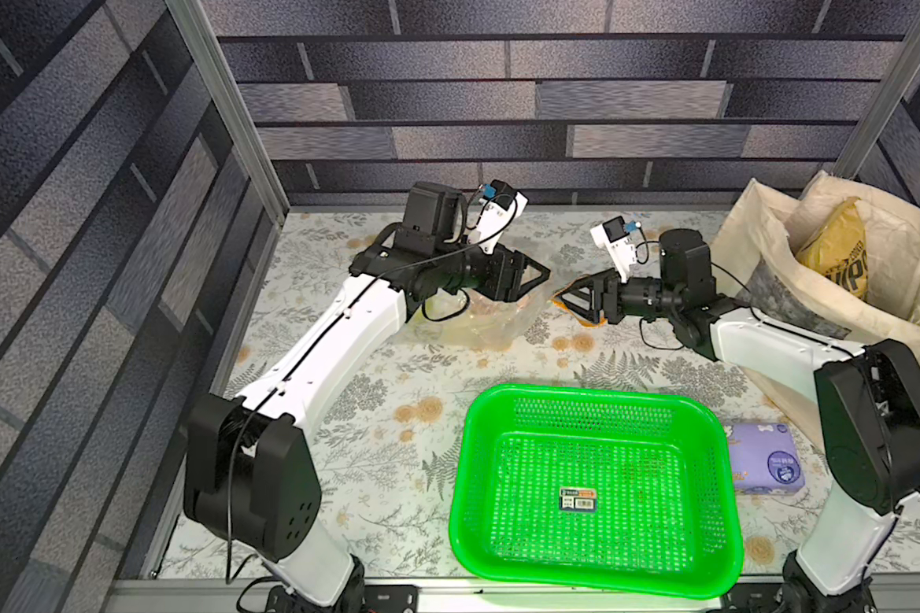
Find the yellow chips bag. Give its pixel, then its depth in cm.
(838, 249), 84.0 cm
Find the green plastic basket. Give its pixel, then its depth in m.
(629, 488), 0.862 m
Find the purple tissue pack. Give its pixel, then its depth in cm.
(766, 456), 83.1 cm
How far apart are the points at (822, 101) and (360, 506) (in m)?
1.075
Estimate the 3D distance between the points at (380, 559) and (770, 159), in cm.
102.8
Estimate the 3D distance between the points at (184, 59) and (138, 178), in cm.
25.1
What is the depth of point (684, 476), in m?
0.869
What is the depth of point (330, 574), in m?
0.622
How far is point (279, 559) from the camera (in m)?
0.466
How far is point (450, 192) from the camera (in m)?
0.664
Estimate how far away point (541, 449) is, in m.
0.901
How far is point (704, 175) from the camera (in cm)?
122.0
